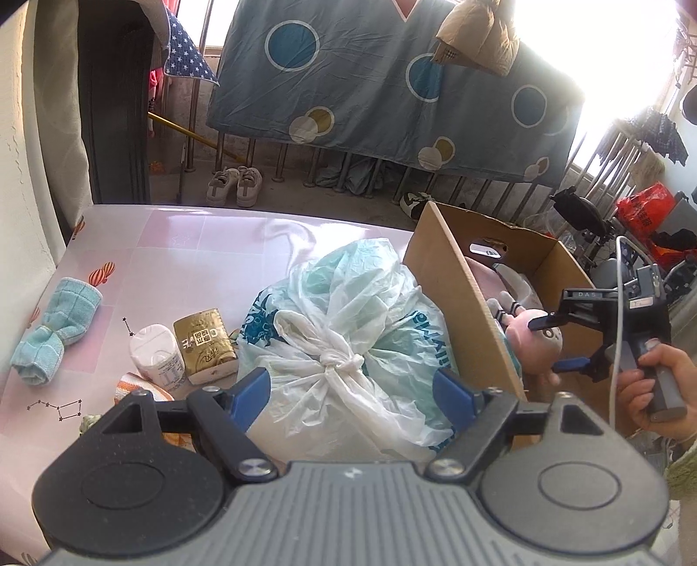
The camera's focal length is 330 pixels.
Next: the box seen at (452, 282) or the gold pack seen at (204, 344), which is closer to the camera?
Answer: the gold pack
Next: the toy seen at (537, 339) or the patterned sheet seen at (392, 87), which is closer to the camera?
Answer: the toy
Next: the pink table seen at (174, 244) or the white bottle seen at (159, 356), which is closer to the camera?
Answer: the white bottle
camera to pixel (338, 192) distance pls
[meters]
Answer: About 1.528 m from the camera.
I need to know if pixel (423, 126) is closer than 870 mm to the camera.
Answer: no
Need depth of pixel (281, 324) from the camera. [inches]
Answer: Looks like 11.6 in.
